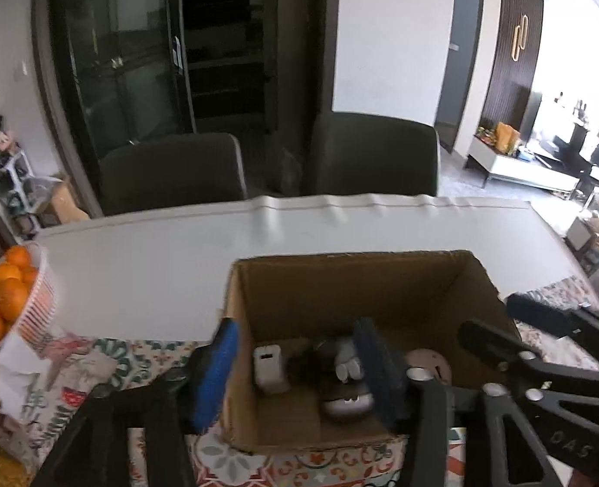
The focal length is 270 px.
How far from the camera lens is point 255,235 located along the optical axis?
45.9 cm

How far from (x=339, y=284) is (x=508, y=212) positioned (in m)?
0.624

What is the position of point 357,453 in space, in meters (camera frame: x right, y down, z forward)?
(0.064, 0.227, 0.219)

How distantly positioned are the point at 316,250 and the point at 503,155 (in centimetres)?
245.6

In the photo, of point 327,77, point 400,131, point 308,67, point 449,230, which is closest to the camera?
point 449,230

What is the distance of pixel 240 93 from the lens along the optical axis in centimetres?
264.4

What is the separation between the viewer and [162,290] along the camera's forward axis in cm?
37.0

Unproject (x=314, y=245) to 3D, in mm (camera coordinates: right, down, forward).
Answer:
(25, 3, 446)

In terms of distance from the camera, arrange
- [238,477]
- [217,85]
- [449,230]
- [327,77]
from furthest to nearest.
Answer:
[217,85] > [327,77] > [449,230] > [238,477]

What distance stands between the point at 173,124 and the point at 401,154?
117.3 centimetres

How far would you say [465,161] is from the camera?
234.1cm

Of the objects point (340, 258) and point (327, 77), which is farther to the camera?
point (327, 77)

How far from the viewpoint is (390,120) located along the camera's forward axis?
650 millimetres

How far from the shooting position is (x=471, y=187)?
2111mm

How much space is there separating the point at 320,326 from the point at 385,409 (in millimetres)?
224

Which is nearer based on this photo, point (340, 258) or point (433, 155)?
point (340, 258)

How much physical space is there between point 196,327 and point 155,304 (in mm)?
83

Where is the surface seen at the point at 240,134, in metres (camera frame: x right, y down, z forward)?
(-0.603, -1.123, 2.530)

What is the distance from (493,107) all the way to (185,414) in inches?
118.64

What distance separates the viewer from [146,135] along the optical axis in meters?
1.234

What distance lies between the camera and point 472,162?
87.71 inches

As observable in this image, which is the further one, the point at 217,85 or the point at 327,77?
the point at 217,85

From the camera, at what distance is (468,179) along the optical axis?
222.4 centimetres
